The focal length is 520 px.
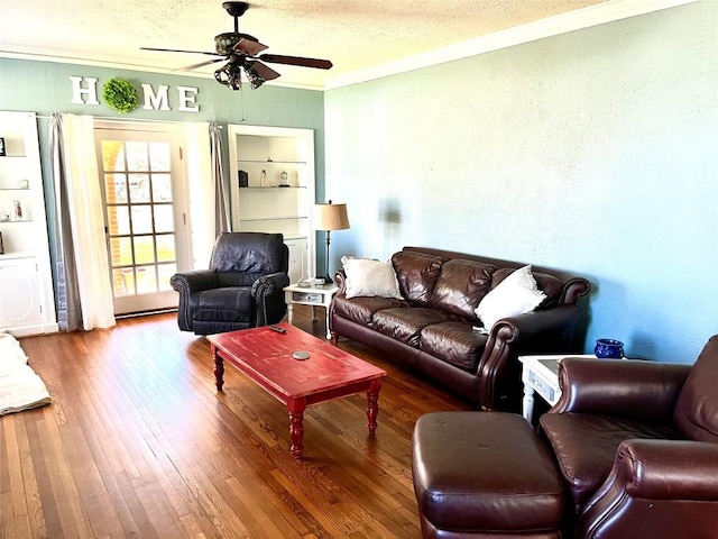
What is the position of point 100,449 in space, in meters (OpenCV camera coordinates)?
(-1.47, 1.02, 2.96)

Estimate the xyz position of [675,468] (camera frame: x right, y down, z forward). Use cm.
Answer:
(105, 66, 172)

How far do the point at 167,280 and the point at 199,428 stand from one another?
10.0 ft

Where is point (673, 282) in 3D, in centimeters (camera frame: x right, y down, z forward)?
(196, 8, 324)

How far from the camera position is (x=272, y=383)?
2.94m

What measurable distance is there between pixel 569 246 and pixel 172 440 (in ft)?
9.93

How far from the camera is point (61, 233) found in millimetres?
4988

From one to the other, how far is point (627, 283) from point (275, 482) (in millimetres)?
2589

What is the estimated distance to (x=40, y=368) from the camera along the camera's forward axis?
4180mm

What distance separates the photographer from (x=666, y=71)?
10.4ft

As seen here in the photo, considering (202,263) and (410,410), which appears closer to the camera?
(410,410)

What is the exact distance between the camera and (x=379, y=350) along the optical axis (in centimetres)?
432

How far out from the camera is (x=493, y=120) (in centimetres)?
436

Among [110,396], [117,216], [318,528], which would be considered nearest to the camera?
[318,528]

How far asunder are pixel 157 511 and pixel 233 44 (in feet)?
9.05

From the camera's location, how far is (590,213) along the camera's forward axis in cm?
371

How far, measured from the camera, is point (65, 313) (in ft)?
16.7

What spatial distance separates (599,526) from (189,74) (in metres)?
5.45

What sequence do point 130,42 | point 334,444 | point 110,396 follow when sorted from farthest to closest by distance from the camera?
point 130,42, point 110,396, point 334,444

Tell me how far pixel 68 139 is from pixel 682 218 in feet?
16.7

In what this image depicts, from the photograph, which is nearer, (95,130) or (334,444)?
(334,444)

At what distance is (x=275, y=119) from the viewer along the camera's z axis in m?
6.21

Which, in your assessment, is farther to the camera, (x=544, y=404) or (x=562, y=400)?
(x=544, y=404)
